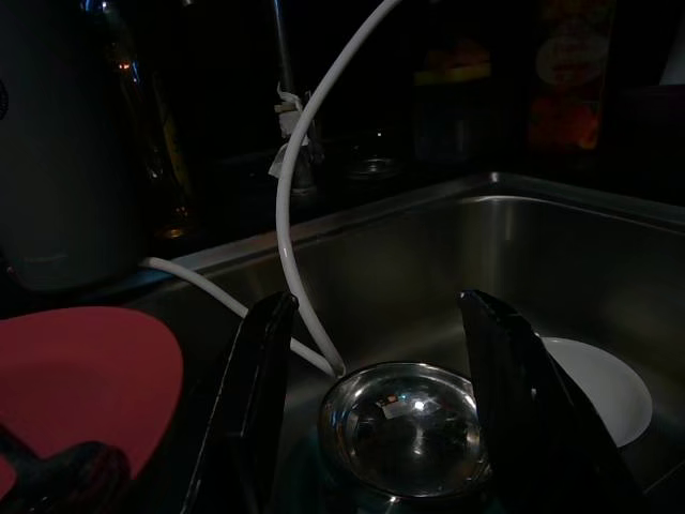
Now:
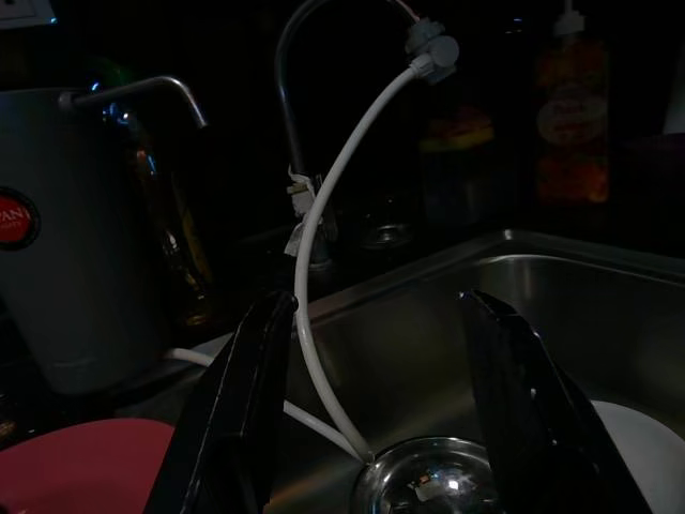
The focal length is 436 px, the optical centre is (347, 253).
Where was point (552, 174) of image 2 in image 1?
[545, 116]
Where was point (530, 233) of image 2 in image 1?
[516, 177]
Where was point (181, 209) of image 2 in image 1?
[162, 114]
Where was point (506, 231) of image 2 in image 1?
[493, 174]
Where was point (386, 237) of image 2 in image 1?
[373, 168]
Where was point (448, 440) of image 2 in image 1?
[418, 366]
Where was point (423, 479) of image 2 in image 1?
[390, 398]
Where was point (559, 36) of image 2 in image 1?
out of view
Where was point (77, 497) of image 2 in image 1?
[48, 379]
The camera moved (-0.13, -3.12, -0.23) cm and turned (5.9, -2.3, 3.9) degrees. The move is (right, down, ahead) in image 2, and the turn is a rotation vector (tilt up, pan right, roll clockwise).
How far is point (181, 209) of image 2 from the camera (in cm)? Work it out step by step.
Match in image 1: (162, 114)
Lens distortion: small
Corrected for the turn = (162, 114) rotated by (-5.9, 2.3, -3.9) degrees = (180, 175)
Parallax in y = 175 − 209 = -34 px
Pixels from centre = 175 − 253 = -78 px
Depth = (focal length × move down − pixels from centre × move ahead) ÷ parallax = (436 × (-3.12) − (-78) × (-0.23)) ÷ (-34) = (-1360.32 − 17.94) ÷ (-34) = -1378.26 ÷ (-34) = 40.5 cm
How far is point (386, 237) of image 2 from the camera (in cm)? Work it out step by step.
Match in image 1: (373, 168)
Lens distortion: small
Corrected for the turn = (373, 168) rotated by (-5.9, 2.3, -3.9) degrees = (386, 212)
Parallax in y = 212 − 237 = -25 px
Pixels from centre = 212 − 253 = -41 px
Depth = (focal length × move down − pixels from centre × move ahead) ÷ parallax = (436 × (-3.12) − (-41) × (-0.23)) ÷ (-25) = (-1360.32 − 9.43) ÷ (-25) = -1369.75 ÷ (-25) = 54.8 cm
